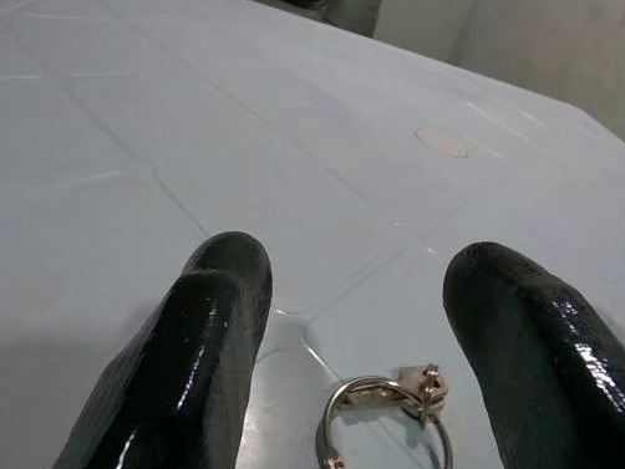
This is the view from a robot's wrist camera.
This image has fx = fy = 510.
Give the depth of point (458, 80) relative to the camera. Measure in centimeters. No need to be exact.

About 73 cm.

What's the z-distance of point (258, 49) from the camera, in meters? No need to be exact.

About 0.51 m.

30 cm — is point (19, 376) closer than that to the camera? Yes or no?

Yes.

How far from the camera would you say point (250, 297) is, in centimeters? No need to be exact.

About 9 cm.

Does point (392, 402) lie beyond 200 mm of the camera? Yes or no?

No.

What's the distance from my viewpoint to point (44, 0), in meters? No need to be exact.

About 0.43 m.

